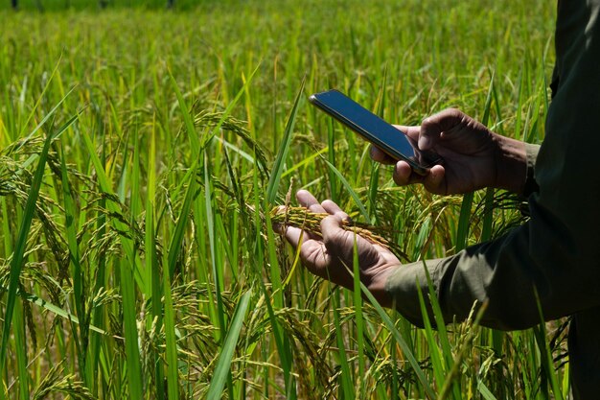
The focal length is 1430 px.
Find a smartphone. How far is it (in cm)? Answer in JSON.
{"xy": [375, 130], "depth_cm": 154.8}
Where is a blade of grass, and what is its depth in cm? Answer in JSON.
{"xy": [283, 151], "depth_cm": 156.7}
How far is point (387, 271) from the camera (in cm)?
142.5
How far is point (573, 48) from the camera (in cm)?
126.1
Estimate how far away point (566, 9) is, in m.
1.287
